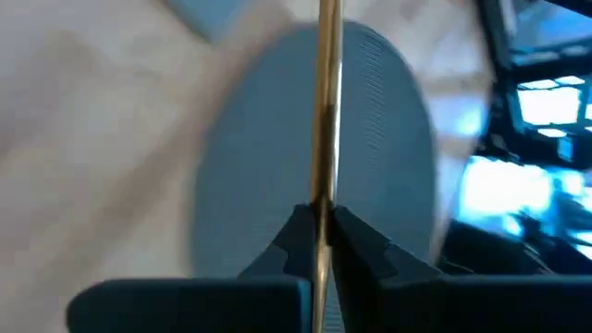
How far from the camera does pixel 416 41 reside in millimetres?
385

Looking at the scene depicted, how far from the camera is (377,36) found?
32.5cm

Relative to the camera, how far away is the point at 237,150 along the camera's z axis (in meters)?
0.212

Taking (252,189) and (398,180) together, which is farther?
(398,180)

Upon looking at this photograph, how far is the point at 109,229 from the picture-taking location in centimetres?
16.2

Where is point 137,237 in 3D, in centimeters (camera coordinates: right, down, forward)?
(-9.3, 3.9, 17.2)

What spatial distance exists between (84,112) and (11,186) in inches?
1.81

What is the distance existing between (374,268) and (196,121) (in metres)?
0.162

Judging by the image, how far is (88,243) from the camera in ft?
0.512

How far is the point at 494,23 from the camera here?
54.6 centimetres

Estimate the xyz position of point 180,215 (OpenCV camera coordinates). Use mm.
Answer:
(-74, 29, 189)

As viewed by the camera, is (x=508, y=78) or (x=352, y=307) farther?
(x=508, y=78)

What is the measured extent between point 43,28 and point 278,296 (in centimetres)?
17.8

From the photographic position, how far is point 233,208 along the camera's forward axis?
212 millimetres

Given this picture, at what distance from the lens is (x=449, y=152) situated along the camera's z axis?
18.55 inches

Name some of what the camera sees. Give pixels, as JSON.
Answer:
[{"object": "thin gold utensil", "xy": [326, 121]}]

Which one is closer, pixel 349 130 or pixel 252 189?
pixel 252 189

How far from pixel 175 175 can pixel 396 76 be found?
0.279 metres
